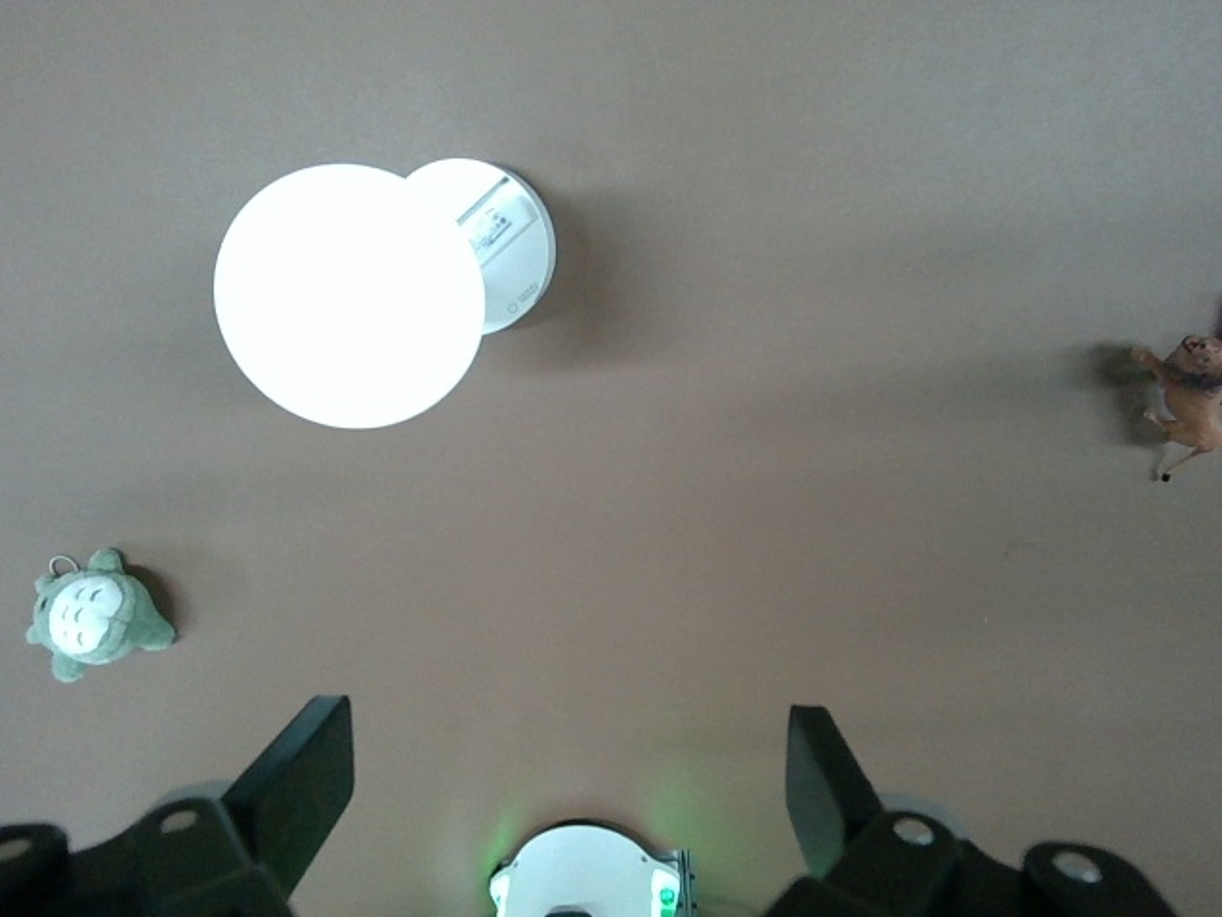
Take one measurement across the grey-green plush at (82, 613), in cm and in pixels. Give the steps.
Real span: about 10.2 cm
Endpoints: (27, 633), (148, 590)
Span in pixels = sqrt((148 - 27)^2 + (633 - 590)^2) = 128 px
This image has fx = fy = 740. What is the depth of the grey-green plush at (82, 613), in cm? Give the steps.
Distance = focal length * real span / span in pixels = 740 * 10.2 / 128 = 59.0 cm
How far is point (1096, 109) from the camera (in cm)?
48.9
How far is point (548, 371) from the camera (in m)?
0.565
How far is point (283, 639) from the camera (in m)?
0.658
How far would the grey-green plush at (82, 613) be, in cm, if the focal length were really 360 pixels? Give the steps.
Distance = focal length * real span / span in pixels = 360 * 10.2 / 128 = 28.7 cm
